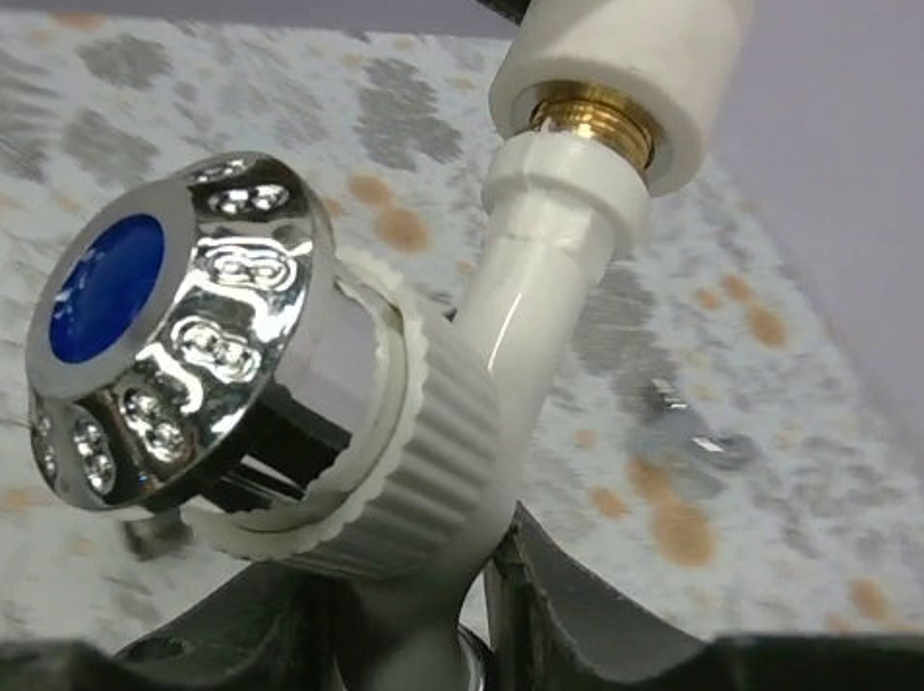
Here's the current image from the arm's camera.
How much jaw opening does the chrome cap near (204, 345) require? (in centimeters) Number only.
Answer:
4.2
How far does the camera sit from the chrome cap near (204, 345)? (in centimeters) Number only.
Answer:
7.9
